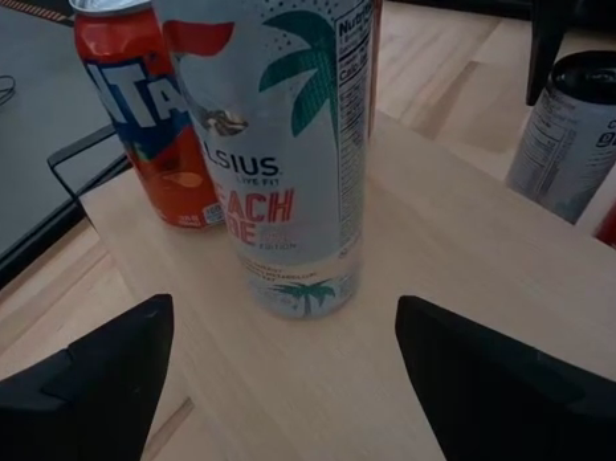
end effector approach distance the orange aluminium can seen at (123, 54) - 78 mm.
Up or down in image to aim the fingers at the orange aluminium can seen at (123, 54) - Up.
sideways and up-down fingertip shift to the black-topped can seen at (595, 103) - 191 mm right, 47 mm up.
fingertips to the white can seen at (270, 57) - 62 mm.
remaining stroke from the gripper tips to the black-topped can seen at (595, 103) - 164 mm.
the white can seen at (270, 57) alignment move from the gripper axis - 5 mm left, 62 mm up.
